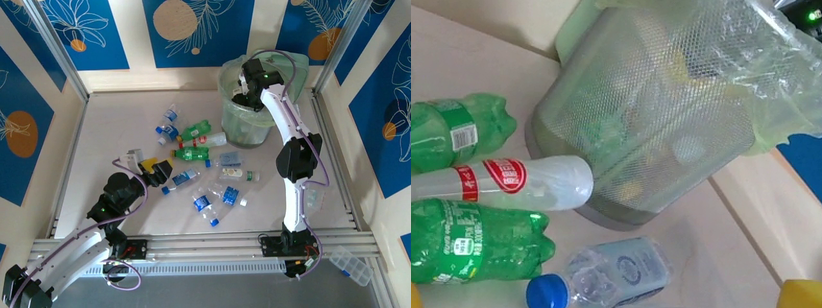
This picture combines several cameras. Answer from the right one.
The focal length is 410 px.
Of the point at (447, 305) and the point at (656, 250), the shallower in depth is the point at (447, 305).
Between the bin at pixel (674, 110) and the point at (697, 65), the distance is 4.9 centimeters.
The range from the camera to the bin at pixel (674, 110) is 39.0 centimeters.
